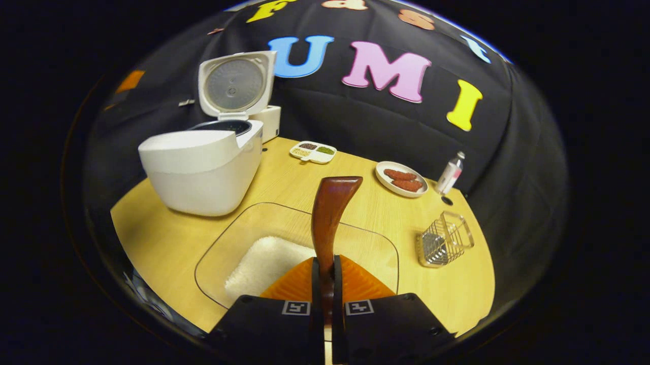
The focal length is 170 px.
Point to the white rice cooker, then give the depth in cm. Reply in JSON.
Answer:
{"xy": [203, 167], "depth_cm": 17.3}

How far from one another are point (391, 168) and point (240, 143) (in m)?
0.52

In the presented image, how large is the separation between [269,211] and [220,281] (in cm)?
19.2

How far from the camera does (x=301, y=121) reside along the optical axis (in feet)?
2.34

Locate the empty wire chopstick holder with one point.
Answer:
(444,238)

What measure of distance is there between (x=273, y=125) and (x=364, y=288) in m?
0.68

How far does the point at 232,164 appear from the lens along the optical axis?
21.5 centimetres

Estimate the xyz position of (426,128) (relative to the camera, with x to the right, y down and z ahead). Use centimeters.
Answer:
(46.8, -30.4, 59.7)

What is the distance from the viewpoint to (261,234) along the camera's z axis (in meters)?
0.26

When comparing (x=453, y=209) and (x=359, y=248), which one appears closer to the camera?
(x=359, y=248)

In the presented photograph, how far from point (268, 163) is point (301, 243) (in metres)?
0.33

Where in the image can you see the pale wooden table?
(162, 243)

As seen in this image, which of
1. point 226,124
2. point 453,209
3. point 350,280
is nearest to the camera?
point 350,280

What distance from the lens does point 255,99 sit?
1.150 ft

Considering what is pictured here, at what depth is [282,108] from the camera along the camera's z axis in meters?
0.69

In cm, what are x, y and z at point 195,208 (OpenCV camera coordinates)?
(-22.8, 4.4, 21.5)

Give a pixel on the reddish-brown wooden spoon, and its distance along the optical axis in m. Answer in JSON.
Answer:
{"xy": [330, 213], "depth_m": 0.103}

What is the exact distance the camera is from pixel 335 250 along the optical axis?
26.3cm

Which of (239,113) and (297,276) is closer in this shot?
(297,276)

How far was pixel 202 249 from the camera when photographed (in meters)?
0.20

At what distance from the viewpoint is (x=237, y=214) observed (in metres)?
0.29
